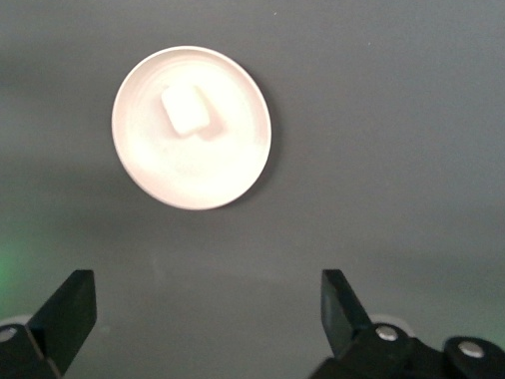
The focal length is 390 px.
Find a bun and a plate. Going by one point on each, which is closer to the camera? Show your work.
Bun: pixel (185, 109), depth: about 43.1 cm
Plate: pixel (215, 177), depth: about 47.7 cm
Depths: 43.1 < 47.7
Closer to the camera: bun
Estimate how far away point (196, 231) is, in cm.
51.6
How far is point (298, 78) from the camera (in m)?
0.445
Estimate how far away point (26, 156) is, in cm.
54.1
